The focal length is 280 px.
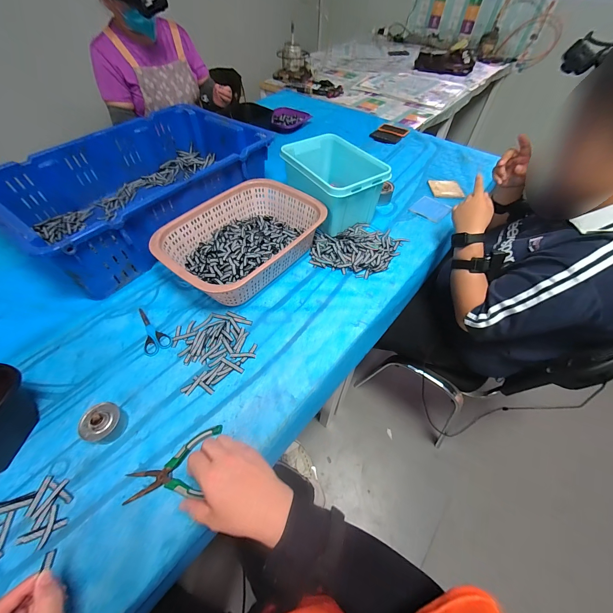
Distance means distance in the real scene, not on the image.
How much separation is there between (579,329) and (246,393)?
672 millimetres

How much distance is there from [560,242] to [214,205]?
2.579ft

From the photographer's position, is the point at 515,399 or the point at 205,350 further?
the point at 515,399

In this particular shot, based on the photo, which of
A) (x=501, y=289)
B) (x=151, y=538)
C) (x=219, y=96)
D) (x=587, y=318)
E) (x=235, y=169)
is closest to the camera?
(x=151, y=538)

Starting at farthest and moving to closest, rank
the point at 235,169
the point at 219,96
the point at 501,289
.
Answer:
the point at 219,96 > the point at 235,169 > the point at 501,289

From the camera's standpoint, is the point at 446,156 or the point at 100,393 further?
the point at 446,156

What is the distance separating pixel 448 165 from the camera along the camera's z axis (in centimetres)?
102.0

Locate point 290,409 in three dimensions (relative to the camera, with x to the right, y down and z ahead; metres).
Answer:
(-0.029, 0.185, 0.493)

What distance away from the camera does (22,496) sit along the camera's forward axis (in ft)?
1.41

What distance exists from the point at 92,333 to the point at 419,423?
118.0 cm

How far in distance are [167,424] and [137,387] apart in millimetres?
104

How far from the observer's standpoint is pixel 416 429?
3.773 ft

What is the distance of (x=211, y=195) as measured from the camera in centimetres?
73.6

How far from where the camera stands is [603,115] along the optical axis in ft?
1.62

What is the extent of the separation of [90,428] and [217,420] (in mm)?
201

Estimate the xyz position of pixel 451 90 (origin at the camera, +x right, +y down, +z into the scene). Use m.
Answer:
(0.771, -1.150, 1.465)

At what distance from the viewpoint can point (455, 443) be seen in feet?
3.65

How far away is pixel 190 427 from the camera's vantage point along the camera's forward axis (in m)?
0.48

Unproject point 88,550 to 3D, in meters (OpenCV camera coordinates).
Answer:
(-0.307, 0.342, 0.386)

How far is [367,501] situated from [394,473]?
0.15 meters

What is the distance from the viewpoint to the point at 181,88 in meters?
1.33

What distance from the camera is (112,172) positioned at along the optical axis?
0.91 meters
